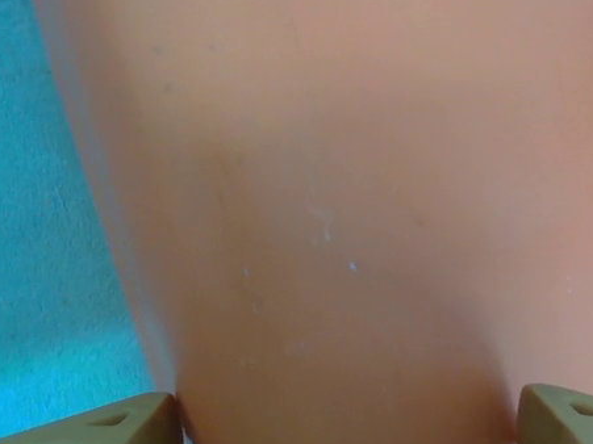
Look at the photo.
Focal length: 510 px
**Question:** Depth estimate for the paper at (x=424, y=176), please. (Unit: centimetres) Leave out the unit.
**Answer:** 9.3

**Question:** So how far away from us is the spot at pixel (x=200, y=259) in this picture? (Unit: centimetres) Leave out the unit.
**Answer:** 8.1

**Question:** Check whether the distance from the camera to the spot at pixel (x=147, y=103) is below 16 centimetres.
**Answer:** yes

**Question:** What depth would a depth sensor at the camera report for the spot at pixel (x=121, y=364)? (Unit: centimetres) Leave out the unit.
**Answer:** 13.1

